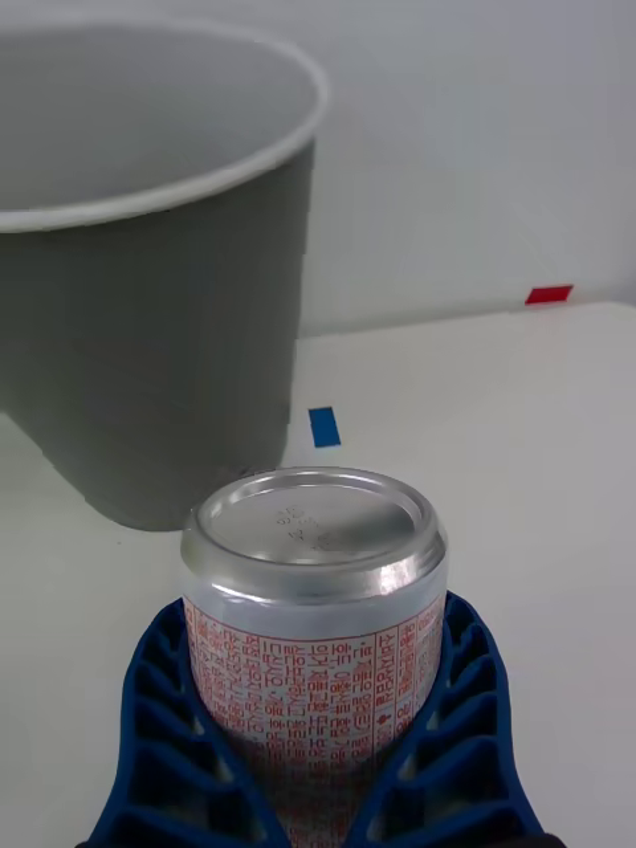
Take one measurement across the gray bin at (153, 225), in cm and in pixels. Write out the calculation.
Physical size ≈ 28.3 cm
Opposite edges: (153, 529), (164, 20)
Size in the image = √((164 − 153)² + (529 − 20)²) = 509 px
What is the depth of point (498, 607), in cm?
30.6
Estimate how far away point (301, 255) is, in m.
0.247
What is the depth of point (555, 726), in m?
0.266
